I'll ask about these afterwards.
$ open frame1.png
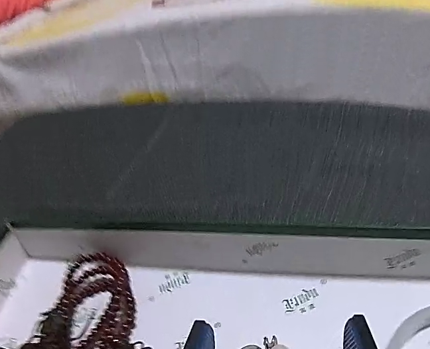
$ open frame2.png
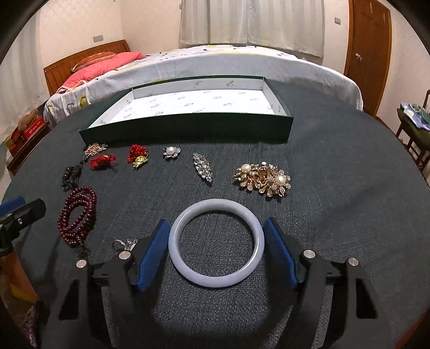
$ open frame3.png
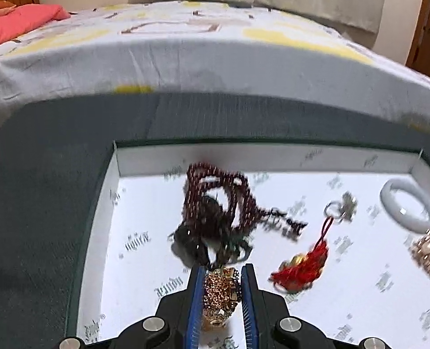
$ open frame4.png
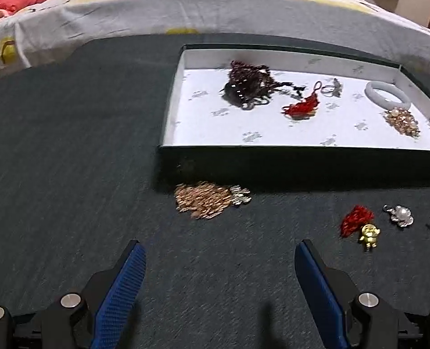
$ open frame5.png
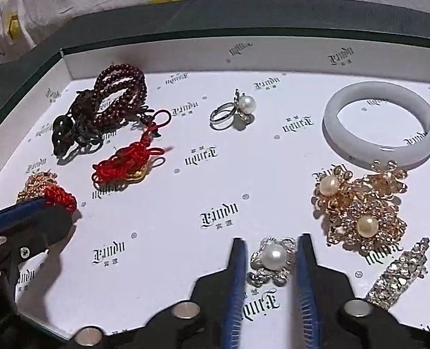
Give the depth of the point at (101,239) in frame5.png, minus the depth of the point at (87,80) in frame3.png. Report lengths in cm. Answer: -28.6
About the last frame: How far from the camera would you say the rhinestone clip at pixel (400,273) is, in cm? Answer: 11.4
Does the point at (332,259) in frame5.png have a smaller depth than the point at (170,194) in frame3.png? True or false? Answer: true
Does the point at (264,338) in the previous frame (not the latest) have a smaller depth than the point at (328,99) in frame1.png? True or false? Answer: true
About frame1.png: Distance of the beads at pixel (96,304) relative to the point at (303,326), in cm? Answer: 12.1
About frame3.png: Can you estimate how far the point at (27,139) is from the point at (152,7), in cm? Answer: 118.8
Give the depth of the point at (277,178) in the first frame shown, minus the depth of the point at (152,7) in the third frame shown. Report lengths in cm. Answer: -86.8
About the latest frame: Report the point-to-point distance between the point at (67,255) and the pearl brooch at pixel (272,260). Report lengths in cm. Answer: 10.8
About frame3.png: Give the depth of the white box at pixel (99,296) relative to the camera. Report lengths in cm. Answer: 13.9
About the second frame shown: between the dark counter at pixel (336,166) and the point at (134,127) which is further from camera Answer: point at (134,127)
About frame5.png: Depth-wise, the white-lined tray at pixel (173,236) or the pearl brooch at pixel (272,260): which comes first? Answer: pearl brooch
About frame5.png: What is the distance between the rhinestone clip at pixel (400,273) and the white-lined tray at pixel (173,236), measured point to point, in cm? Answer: 10.4
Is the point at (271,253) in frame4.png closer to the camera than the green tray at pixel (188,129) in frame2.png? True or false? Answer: true
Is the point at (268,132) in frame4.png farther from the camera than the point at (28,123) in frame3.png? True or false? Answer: false
